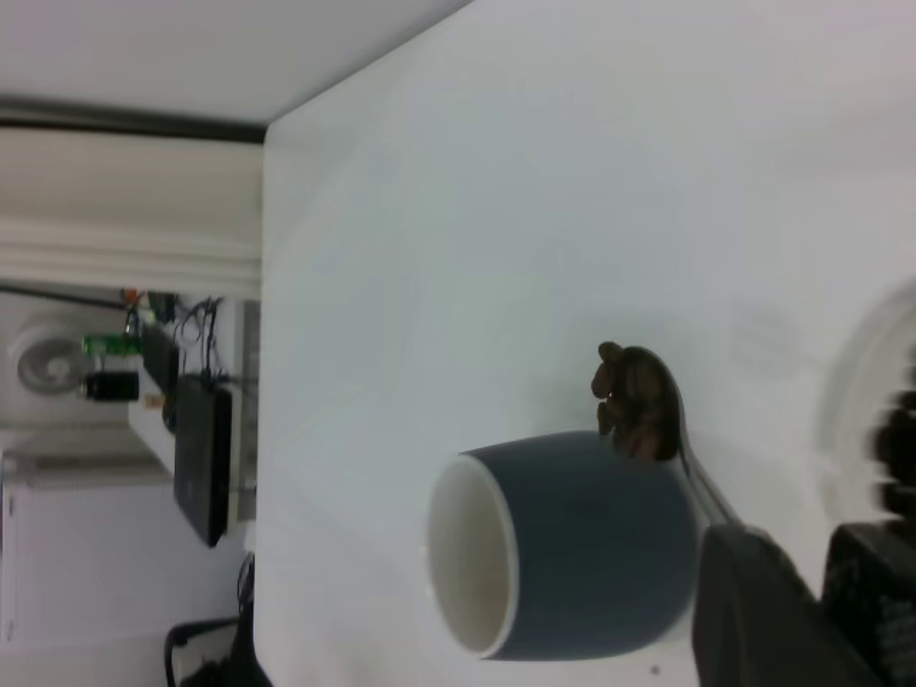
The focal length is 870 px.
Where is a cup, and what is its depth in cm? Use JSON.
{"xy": [564, 543], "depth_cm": 31.7}
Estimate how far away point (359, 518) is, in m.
0.699
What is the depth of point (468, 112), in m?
0.528
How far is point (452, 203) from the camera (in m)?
0.549
